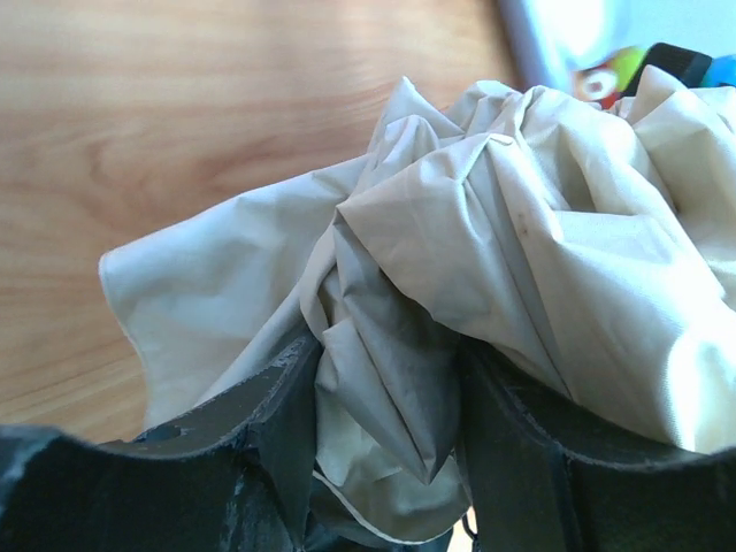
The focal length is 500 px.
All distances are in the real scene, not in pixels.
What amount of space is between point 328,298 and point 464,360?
0.037 metres

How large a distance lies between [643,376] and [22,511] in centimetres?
8.3

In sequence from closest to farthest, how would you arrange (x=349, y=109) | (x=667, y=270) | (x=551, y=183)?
(x=667, y=270) < (x=551, y=183) < (x=349, y=109)

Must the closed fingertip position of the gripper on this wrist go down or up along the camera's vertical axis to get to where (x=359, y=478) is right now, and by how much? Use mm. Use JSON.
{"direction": "down", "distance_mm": 35}

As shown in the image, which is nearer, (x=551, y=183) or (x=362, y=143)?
(x=551, y=183)

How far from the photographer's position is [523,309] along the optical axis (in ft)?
0.325

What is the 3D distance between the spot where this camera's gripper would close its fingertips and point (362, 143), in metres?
0.154

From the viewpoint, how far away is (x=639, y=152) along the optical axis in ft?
0.359

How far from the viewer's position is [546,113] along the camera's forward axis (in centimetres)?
11.3

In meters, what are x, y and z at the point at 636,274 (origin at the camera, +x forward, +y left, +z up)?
(0.084, -0.047, 0.000)

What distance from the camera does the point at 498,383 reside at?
0.330 feet

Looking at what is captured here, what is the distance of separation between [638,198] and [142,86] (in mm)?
178

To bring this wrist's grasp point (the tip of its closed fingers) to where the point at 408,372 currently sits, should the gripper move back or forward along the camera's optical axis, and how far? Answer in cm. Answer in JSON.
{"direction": "back", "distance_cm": 3.5}

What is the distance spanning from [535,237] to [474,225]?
0.013 meters

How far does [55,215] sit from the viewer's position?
0.174 m

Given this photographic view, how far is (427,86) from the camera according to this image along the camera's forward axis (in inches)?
12.20

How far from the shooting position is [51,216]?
0.173 m

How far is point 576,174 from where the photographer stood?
106 mm

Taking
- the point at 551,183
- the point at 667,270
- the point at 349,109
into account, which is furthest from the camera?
the point at 349,109

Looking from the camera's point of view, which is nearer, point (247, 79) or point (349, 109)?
point (247, 79)

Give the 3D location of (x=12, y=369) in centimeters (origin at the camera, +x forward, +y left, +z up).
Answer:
(16.5, 11.4, -3.0)

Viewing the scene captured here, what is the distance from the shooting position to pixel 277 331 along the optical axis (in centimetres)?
12.5

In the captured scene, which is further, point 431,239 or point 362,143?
point 362,143

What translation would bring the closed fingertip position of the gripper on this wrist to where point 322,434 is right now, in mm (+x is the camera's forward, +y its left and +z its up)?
(-23, 19, -21)

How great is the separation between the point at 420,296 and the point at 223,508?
0.061 metres

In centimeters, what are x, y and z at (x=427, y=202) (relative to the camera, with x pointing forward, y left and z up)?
(10.4, -1.3, 1.5)
